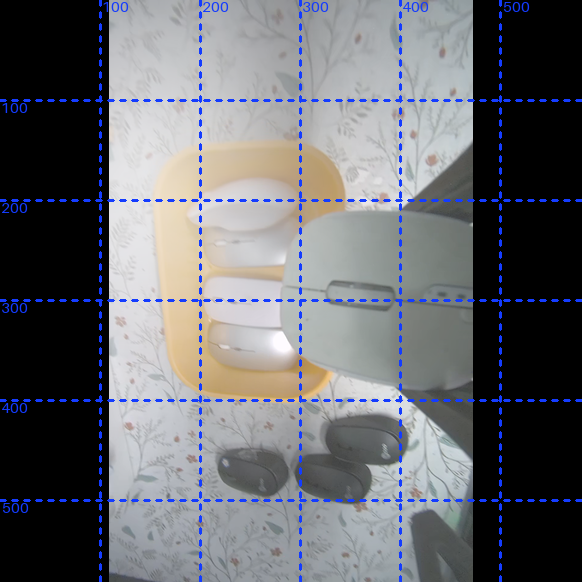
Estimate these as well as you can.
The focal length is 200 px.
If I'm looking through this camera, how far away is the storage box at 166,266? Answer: around 203 millimetres
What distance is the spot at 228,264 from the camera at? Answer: around 242 millimetres
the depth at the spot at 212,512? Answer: around 342 millimetres
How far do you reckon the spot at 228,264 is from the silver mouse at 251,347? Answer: around 104 millimetres
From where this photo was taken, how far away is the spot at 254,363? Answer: around 250 millimetres
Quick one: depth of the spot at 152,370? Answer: around 304 millimetres
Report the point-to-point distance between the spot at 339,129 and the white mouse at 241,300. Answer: around 216 millimetres
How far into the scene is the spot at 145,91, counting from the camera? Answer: around 238 millimetres
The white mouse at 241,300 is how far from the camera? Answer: around 241 millimetres
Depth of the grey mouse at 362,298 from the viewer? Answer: around 69 millimetres
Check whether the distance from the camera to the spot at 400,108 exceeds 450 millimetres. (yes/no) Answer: no
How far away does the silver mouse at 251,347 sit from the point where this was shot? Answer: around 249 millimetres
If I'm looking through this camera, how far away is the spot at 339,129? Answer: around 224 millimetres
